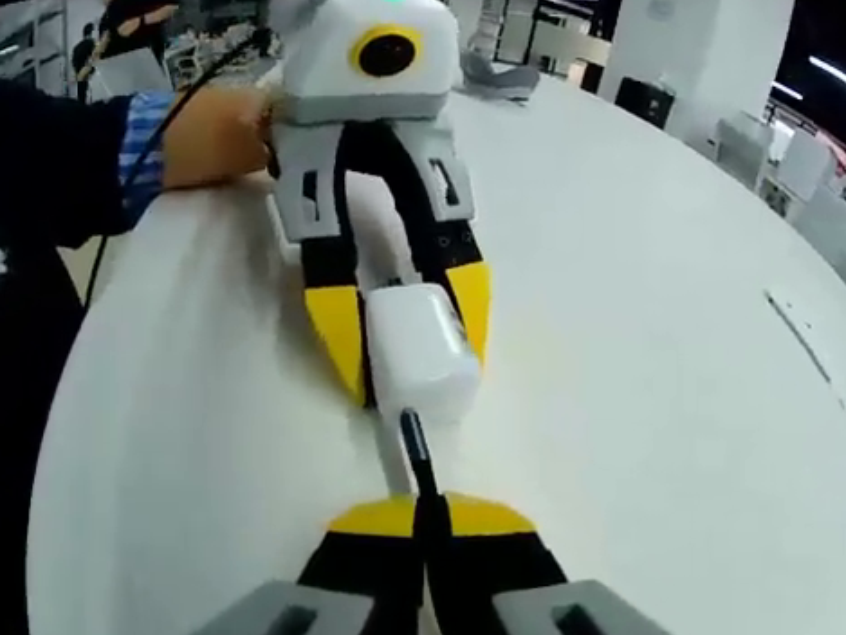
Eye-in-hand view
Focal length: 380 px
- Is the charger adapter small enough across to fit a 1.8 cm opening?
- no
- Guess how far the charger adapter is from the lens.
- 13.2 cm
